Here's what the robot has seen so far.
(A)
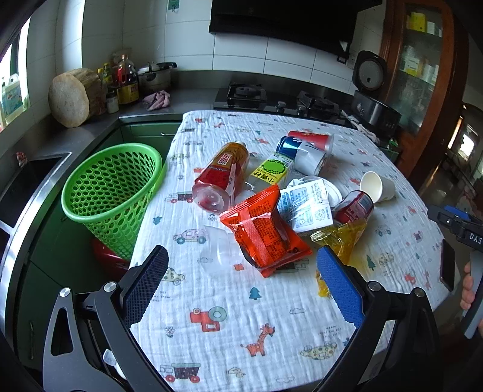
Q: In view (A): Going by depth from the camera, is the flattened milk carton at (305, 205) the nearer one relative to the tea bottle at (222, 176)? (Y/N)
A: Y
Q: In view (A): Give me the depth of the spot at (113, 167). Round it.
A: 44cm
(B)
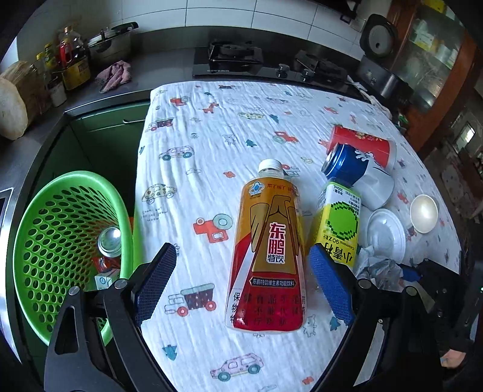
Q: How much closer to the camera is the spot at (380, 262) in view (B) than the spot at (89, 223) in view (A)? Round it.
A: 10cm
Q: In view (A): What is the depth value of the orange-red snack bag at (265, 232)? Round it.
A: 21cm
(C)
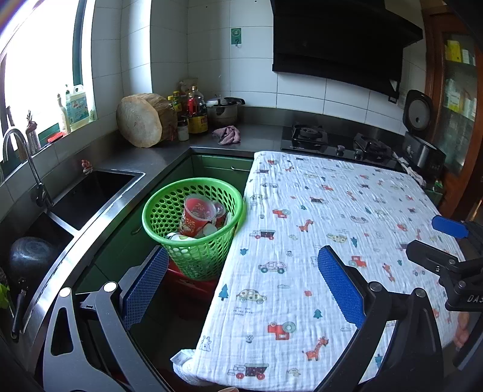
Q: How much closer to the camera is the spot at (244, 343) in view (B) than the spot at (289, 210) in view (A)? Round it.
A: 10cm
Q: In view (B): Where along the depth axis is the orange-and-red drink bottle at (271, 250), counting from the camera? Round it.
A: 14cm
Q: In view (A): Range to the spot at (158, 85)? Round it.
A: 85cm
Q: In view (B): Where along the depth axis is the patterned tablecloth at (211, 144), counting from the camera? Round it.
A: 28cm
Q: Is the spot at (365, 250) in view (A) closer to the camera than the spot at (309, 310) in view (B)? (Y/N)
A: N
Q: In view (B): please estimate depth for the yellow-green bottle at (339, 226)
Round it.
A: 18cm
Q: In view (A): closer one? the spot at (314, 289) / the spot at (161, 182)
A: the spot at (314, 289)
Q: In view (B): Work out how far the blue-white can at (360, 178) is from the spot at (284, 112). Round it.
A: 23cm
